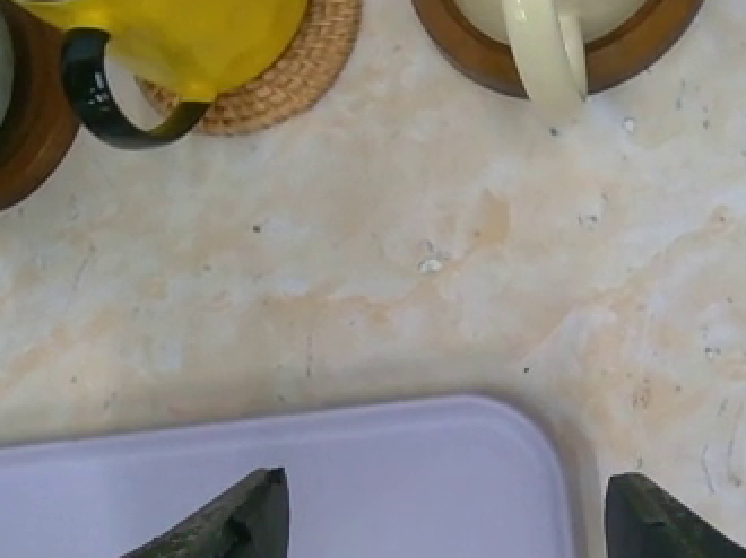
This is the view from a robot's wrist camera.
how far in front of the tool tip is the woven coaster located at [301, 75], along the approach
(Unit: millimeters)
Answer: around 217 mm
I'm aiming for the woven coaster located at [301, 75]: left or right from here?
Answer: left
